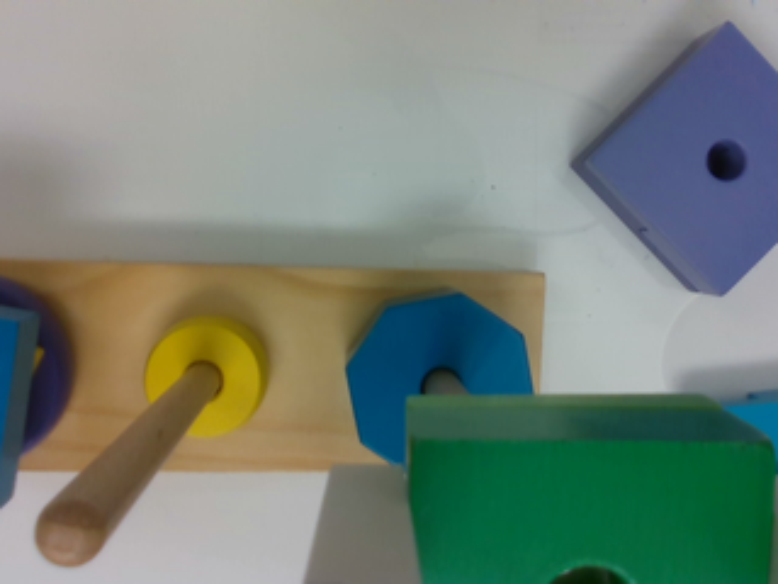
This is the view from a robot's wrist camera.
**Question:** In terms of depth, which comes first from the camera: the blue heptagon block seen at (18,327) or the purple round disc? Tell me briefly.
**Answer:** Should be the blue heptagon block.

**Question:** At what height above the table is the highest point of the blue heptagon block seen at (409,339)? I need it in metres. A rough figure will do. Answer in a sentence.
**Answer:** It reaches 0.05 m.

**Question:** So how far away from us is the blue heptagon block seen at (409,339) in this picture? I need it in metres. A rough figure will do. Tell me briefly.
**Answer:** About 0.28 m from the camera.

